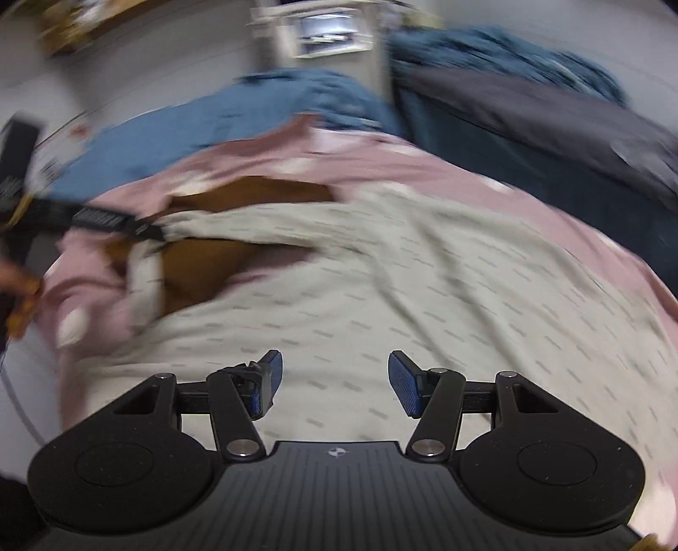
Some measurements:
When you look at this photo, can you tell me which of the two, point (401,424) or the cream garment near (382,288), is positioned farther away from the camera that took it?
The cream garment near (382,288)
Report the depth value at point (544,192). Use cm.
71.0 centimeters
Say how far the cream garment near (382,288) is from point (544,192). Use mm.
714 millimeters
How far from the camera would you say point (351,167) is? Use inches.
18.6 inches
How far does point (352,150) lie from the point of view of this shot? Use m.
0.517 meters
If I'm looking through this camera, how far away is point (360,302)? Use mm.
282 millimeters
